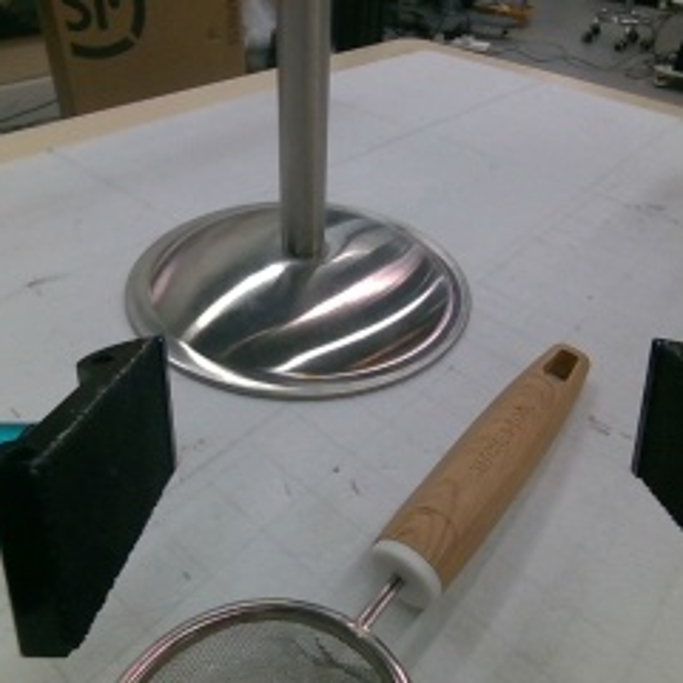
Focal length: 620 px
Can I get the width of the handle at (488, 462)?
About 0.9 inches

Estimate the camera's range to the handle at (488, 462).
About 7.0 inches

